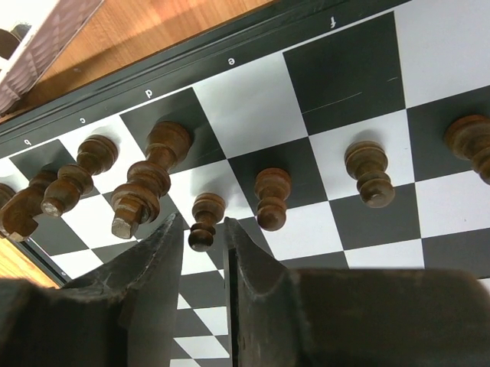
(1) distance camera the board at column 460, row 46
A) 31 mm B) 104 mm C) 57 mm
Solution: B
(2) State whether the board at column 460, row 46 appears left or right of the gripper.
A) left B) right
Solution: B
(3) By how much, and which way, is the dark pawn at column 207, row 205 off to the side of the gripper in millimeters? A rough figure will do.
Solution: Right 2 mm
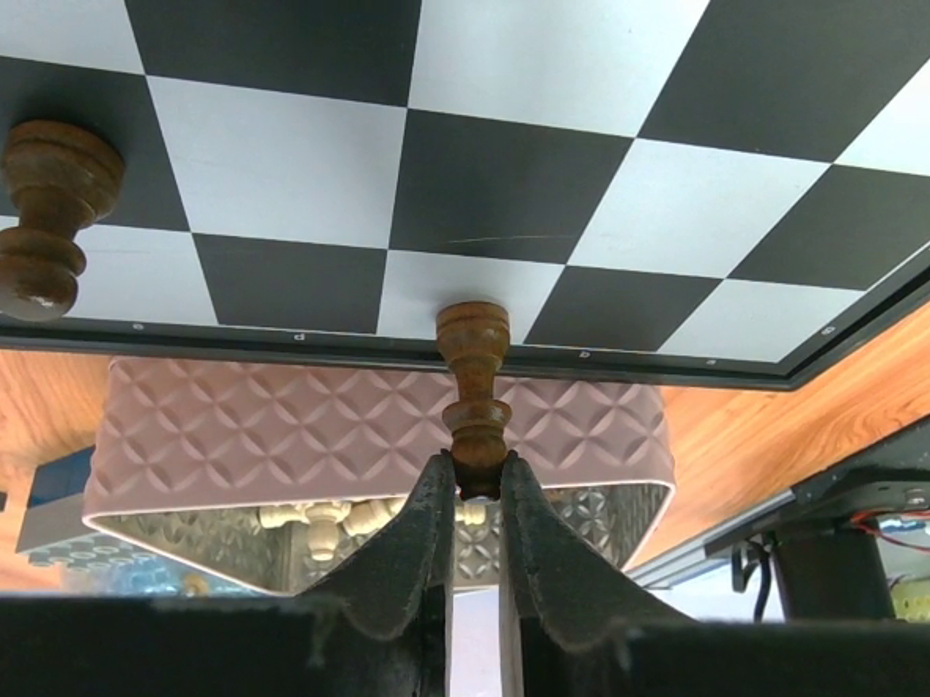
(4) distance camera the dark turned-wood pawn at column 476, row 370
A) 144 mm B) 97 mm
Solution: A
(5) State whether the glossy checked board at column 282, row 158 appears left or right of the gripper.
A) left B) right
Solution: A
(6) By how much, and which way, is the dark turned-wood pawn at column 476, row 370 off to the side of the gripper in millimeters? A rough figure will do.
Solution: Left 1 mm
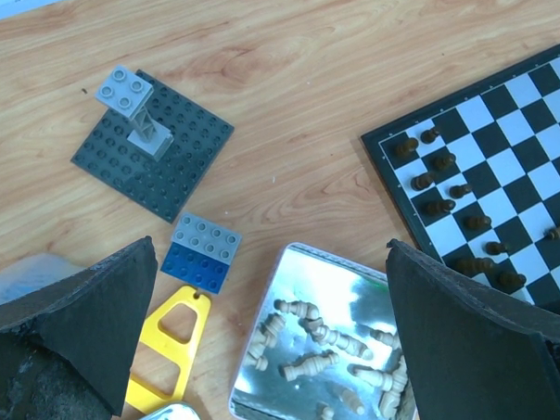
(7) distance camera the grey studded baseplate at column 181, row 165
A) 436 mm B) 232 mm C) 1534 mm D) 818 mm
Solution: A
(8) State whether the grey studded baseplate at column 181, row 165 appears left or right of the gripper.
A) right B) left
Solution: B
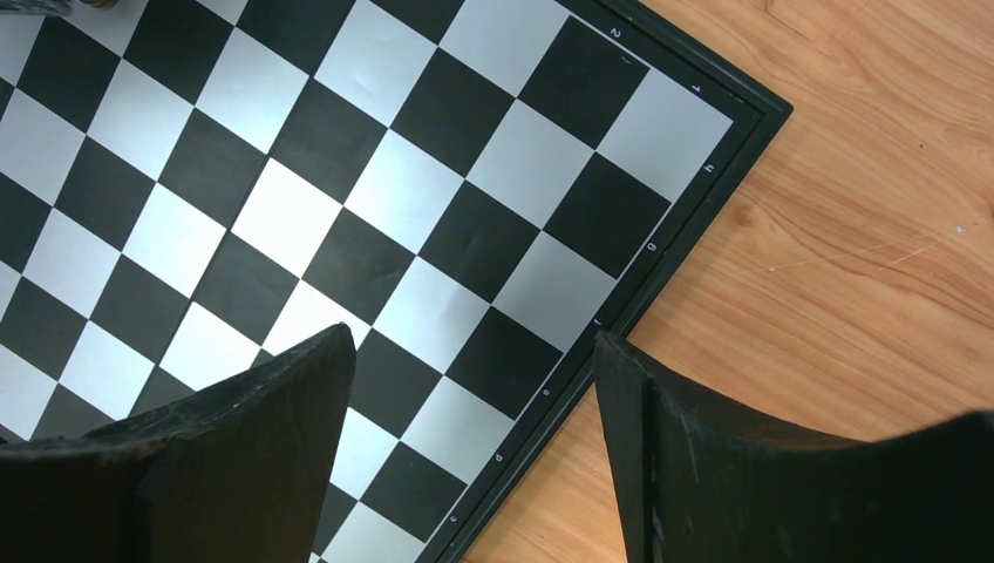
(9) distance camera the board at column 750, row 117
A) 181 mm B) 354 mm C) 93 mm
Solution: A
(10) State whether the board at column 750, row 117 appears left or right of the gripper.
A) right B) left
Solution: A
